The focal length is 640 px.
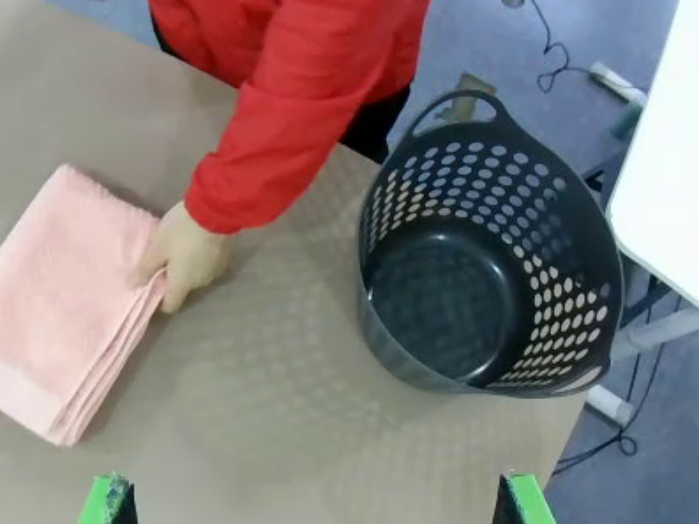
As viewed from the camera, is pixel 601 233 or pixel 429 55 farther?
pixel 429 55

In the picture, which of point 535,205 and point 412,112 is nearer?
point 535,205

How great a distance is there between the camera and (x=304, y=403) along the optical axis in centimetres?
67.8

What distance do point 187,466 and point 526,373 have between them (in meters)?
0.369

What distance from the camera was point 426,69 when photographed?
1921 millimetres

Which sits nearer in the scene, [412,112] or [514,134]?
[514,134]

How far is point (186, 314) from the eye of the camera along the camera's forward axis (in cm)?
69.1

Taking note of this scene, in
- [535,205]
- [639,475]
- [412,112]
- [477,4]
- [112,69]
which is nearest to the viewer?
[535,205]

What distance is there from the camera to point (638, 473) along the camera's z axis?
1623mm

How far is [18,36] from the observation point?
2.558ft

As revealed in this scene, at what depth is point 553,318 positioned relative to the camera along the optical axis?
0.655m

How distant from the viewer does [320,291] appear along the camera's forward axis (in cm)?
71.8

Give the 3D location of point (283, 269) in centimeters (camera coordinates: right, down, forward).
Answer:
(-7.5, 0.8, 72.1)

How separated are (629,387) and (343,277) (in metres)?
1.311

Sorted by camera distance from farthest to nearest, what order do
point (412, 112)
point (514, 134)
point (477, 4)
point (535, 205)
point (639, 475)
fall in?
point (477, 4) → point (412, 112) → point (639, 475) → point (535, 205) → point (514, 134)

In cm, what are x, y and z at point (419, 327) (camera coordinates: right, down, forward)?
(7.8, 7.2, 70.9)

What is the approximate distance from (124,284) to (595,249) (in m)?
0.475

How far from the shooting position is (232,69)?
777mm

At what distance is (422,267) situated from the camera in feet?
2.393

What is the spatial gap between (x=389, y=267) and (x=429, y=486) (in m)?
0.248

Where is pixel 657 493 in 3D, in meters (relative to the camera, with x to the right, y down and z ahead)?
(0.902, 0.638, 1.611)

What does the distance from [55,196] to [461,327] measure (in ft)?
1.556

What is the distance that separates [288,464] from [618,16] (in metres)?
2.160
